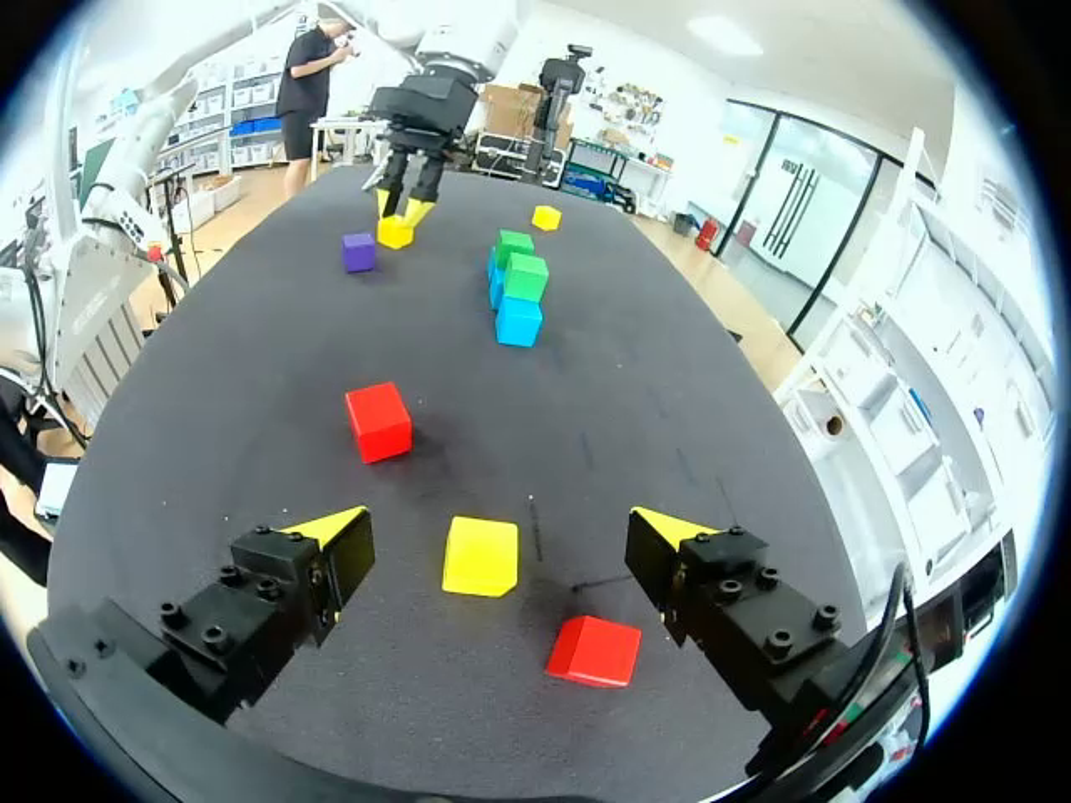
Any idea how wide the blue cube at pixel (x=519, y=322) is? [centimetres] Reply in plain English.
Just about 3.3 cm.
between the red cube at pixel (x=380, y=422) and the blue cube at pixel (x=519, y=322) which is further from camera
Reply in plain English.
The blue cube is more distant.
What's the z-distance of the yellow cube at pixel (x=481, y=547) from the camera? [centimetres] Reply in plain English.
Somewhere near 14.2 cm.
